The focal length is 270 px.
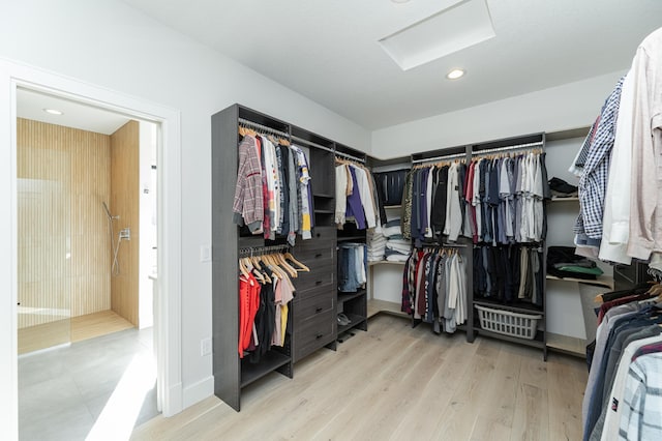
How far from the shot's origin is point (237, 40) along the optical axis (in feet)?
6.55

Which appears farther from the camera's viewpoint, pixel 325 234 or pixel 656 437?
pixel 325 234

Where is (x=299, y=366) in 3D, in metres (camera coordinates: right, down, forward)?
(-0.28, 1.29, 2.37)

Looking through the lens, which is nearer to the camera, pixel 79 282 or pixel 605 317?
pixel 605 317

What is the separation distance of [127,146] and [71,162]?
2.62ft

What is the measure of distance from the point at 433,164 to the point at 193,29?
106 inches

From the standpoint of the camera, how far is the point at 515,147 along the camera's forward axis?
2820mm

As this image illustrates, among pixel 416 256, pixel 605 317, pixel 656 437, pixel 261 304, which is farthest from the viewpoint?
pixel 416 256

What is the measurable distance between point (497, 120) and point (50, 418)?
4596 millimetres

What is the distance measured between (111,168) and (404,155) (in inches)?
164

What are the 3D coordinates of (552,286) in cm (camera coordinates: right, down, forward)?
(230, 68, 279)

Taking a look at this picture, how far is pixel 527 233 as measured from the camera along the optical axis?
250 cm

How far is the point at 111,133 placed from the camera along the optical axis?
12.6 ft

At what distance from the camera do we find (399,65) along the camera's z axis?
2324mm

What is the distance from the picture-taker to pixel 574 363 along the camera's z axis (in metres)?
2.41

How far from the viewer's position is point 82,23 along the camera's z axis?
148cm

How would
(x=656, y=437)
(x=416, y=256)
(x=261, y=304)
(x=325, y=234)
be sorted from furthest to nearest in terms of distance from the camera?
(x=416, y=256)
(x=325, y=234)
(x=261, y=304)
(x=656, y=437)

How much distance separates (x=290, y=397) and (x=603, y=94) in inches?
149

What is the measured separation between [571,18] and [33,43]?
10.3 feet

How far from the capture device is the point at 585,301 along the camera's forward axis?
2287 millimetres

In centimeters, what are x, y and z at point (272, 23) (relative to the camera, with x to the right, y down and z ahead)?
(-40, -134, 183)

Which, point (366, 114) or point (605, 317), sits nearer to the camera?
point (605, 317)

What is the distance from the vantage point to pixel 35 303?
9.23ft
